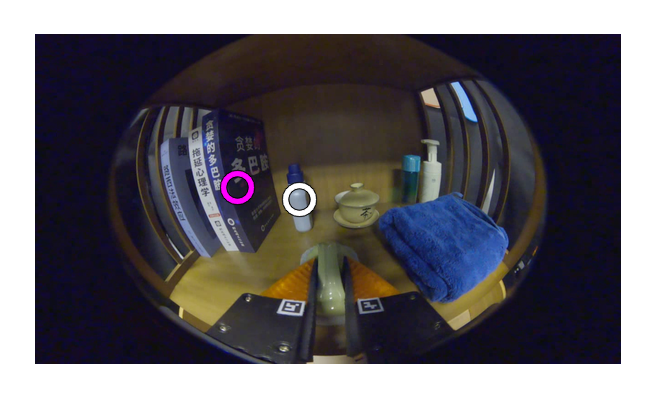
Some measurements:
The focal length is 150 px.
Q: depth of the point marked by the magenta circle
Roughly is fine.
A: Approximately 19 cm.
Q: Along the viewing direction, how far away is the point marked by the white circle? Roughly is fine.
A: Approximately 24 cm.
